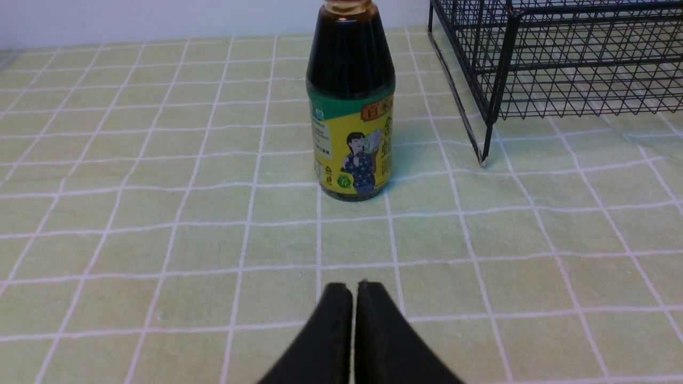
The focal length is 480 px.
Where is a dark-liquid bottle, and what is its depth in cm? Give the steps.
Position in the image: (349, 73)
Edges: (310, 100), (392, 100)
Size in the image = 392 - 310 = 82 px
True size ≈ 5.1 cm
Distance = focal length * true size / size in the image = 480 * 5.1 / 82 = 29.9 cm
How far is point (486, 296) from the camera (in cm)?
28.0
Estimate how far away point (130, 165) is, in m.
0.381
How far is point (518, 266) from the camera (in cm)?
29.5
